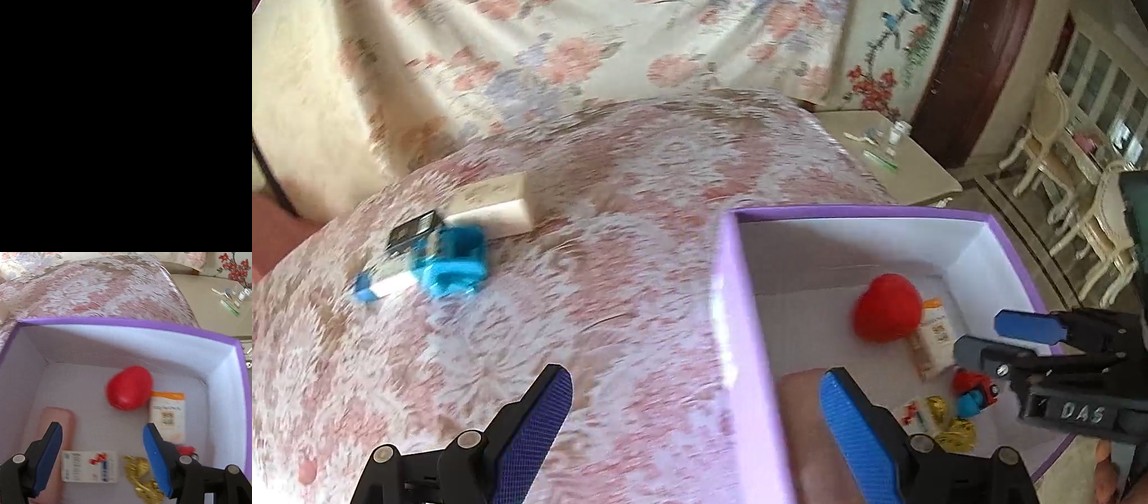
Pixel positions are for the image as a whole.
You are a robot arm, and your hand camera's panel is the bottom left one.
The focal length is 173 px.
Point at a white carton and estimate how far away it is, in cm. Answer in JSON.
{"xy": [89, 467], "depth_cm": 18.8}
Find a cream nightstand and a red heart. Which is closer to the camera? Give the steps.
Cream nightstand: at (225, 315), depth ~ 59.3 cm
Red heart: at (128, 392), depth ~ 20.8 cm
Depths: 20.8 < 59.3
Closer: red heart
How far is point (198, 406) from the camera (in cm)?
23.9
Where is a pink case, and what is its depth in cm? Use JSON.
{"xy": [59, 415], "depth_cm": 22.9}
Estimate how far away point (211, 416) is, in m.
0.221
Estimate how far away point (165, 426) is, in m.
0.208
